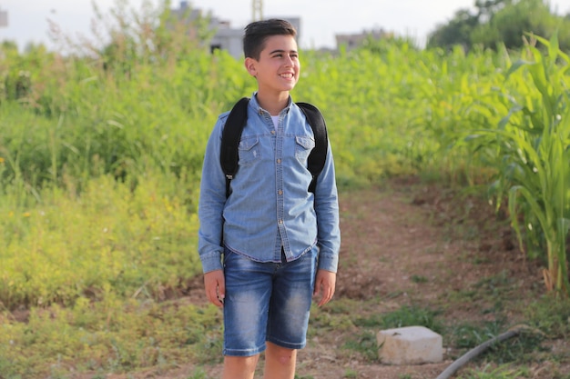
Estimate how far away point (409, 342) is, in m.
3.826
